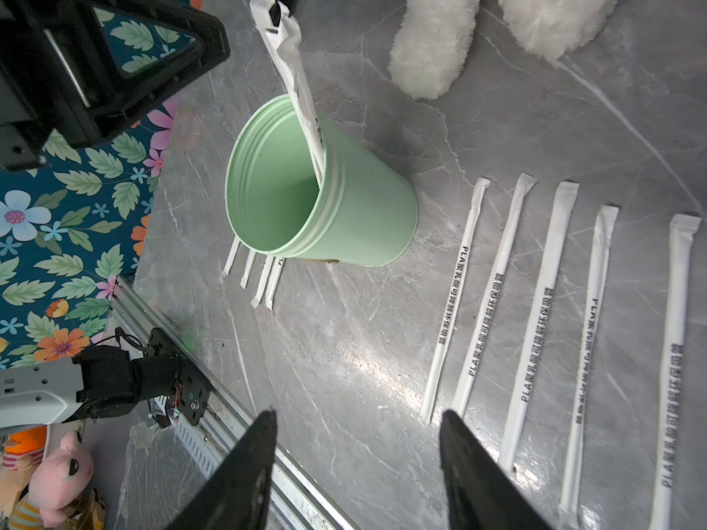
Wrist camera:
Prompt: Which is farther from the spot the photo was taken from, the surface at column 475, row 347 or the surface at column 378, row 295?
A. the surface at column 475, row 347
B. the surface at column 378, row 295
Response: B. the surface at column 378, row 295

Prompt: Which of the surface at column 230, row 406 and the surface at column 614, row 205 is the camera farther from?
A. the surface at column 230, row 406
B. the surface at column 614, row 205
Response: A. the surface at column 230, row 406

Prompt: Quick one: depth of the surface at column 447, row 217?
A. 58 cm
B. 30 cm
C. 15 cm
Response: B. 30 cm

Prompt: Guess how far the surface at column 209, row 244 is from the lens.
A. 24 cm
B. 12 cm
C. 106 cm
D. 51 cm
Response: D. 51 cm

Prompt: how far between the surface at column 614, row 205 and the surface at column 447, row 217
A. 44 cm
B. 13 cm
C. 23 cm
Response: B. 13 cm

